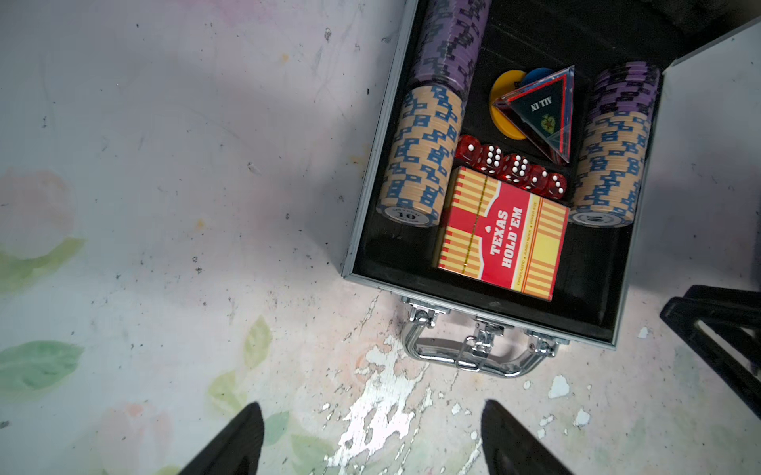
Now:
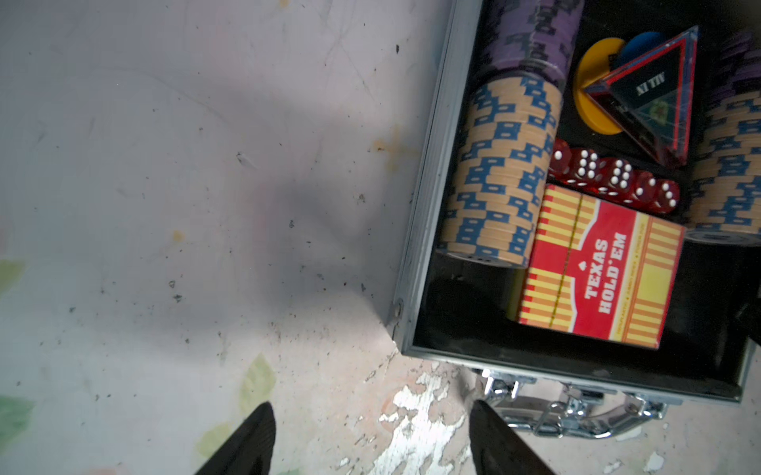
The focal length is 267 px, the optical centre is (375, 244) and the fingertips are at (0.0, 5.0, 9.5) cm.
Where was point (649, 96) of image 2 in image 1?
[540, 112]
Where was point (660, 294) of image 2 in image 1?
[551, 257]
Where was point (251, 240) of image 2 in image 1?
[256, 228]
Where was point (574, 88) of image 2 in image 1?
[489, 104]
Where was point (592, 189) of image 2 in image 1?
[501, 176]
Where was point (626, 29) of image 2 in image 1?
[526, 65]
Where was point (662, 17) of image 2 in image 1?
[550, 58]
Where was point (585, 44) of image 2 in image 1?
[497, 73]
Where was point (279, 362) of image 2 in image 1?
[275, 323]
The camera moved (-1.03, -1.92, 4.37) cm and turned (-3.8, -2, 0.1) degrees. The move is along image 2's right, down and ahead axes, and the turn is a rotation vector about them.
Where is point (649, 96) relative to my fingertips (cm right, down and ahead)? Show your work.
Match in image 1: (540, 112)
Lens distortion: small
Corrected for the turn = (540, 112) rotated by (3.8, 2, -0.1) degrees = (559, 85)
Shift in x = 559 - 649 = -90 px
Pixels from centre = 559 - 375 = 184 px
Depth = (focal length × move right - pixels from centre × move ahead) / shift = (267 × (-1.03) - 184 × 4.37) / (-90) = (-275.01 - 804.08) / (-90) = -1079.09 / (-90) = 12.0 cm
Right of the camera ≈ 12.3 cm
Down from the camera ≈ -6.3 cm
Offset = (right, down, depth) - fingertips = (12.3, -6.3, 12.0) - (0.0, 5.0, 9.5) = (12.3, -11.3, 2.5) cm
Between the fingers? no
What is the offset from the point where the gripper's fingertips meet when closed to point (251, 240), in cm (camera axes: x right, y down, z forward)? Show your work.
Match in image 1: (256, 228)
Lens distortion: small
Corrected for the turn = (256, 228) rotated by (3.8, 2, -0.1) degrees = (266, 211)
Shift in y = 211 - 240 = -29 px
Pixels from centre = 211 - 244 = -33 px
Depth = (focal length × move down - pixels from centre × move ahead) / shift = (267 × (-1.92) - (-33) × 4.37) / (-29) = (-512.64 - (-144.21)) / (-29) = -368.43 / (-29) = 12.7 cm
Right of the camera = (x - centre x) × depth / focal length = (251 - 375) × 12.7 / 267 = -5.9 cm
Down from the camera = (y - centre y) × depth / focal length = (240 - 244) × 12.7 / 267 = -0.2 cm
Offset = (right, down, depth) - fingertips = (-5.9, -0.2, 12.7) - (0.0, 5.0, 9.5) = (-5.9, -5.2, 3.2) cm
Between the fingers? no
